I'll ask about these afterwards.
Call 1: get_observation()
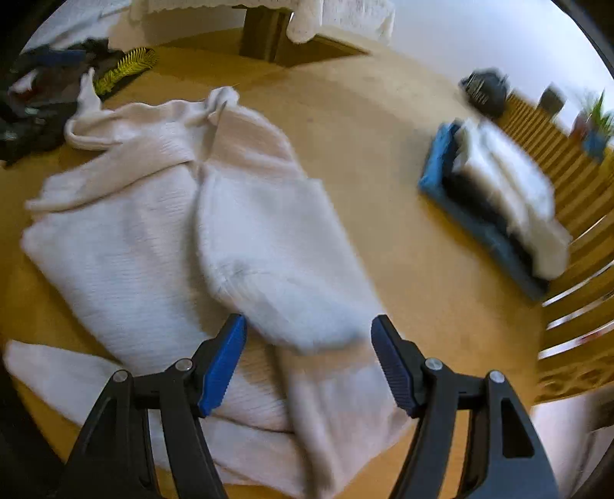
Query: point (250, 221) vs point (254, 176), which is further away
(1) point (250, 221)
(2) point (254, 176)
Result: (2) point (254, 176)
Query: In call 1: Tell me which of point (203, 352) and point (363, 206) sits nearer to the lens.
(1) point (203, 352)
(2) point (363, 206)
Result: (1) point (203, 352)
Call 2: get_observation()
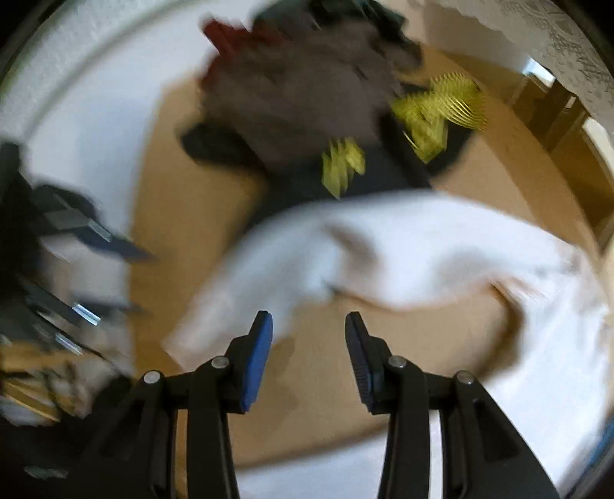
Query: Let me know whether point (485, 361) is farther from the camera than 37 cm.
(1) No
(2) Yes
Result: (1) No
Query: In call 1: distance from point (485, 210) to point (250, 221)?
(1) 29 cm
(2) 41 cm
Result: (1) 29 cm
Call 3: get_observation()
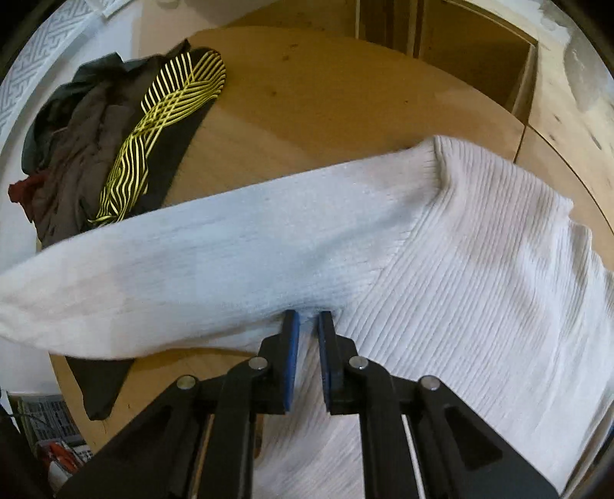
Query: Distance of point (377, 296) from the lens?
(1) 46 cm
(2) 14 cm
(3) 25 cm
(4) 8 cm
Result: (2) 14 cm
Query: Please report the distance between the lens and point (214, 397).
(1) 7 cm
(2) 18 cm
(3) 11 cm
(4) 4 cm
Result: (1) 7 cm
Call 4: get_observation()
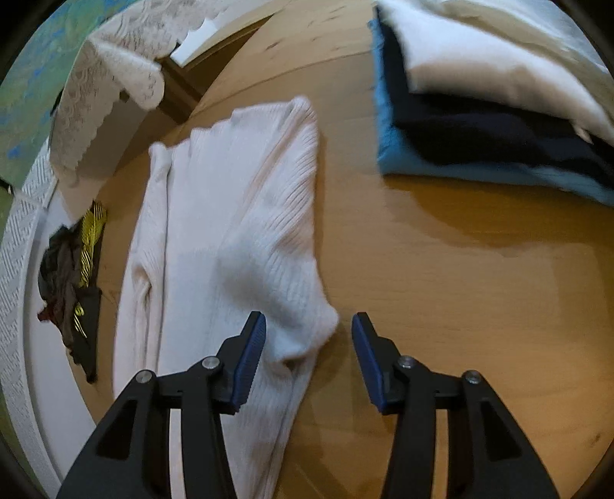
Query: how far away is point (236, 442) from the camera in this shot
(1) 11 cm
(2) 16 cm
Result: (1) 11 cm
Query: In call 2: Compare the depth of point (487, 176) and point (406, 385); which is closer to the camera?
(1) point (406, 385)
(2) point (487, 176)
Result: (1) point (406, 385)
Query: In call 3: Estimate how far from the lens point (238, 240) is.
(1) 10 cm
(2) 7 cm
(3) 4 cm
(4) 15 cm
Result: (4) 15 cm
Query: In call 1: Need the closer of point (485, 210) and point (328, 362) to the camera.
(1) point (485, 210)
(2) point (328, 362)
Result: (2) point (328, 362)
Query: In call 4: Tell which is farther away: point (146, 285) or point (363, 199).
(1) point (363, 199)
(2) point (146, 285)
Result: (2) point (146, 285)
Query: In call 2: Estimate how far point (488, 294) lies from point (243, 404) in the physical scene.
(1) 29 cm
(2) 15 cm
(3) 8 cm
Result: (1) 29 cm
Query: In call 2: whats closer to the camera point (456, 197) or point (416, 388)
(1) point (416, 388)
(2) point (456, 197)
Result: (1) point (416, 388)
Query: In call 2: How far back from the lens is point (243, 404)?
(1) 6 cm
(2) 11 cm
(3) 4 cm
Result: (1) 6 cm
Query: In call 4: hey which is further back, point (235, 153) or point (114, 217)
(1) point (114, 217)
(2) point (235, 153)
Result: (1) point (114, 217)
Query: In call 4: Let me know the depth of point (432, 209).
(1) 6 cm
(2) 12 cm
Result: (2) 12 cm
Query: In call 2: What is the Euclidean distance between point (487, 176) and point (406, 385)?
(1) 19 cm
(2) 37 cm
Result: (2) 37 cm
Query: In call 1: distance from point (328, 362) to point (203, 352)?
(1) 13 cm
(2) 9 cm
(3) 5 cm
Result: (2) 9 cm
